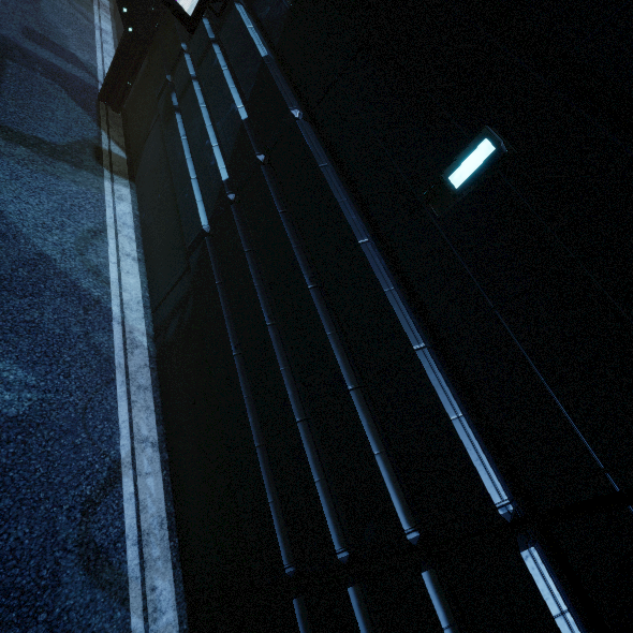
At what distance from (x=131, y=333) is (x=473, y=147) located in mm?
7721

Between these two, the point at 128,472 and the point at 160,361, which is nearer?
the point at 128,472

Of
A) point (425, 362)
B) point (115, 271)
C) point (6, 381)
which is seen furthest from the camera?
point (115, 271)

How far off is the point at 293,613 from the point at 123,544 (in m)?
3.42

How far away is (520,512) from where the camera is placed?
114 inches

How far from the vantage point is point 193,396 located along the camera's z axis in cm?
669

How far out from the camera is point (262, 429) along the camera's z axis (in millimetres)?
5085

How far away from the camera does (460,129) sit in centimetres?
377

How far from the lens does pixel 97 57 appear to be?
44.8ft

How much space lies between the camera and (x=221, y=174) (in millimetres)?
6823

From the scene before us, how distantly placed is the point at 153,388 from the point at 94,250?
3.88 metres

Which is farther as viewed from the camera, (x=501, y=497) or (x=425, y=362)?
(x=425, y=362)

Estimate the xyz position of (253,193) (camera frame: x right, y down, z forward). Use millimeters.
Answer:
(-1082, -2120, 5939)

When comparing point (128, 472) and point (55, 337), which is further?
point (55, 337)

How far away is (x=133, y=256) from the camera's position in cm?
931

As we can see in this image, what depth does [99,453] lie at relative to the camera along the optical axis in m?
6.24

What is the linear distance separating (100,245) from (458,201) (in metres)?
8.71

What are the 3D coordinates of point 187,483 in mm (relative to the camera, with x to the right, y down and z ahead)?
(-2400, 3097, 6389)

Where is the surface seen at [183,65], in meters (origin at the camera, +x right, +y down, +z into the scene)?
(-3.46, -6.55, 9.02)

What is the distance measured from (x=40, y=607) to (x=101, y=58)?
17622mm

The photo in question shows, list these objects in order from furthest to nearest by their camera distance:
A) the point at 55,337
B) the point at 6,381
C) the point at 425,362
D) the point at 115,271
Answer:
the point at 115,271, the point at 55,337, the point at 6,381, the point at 425,362

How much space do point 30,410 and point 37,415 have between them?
0.45 feet

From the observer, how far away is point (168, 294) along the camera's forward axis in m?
8.24
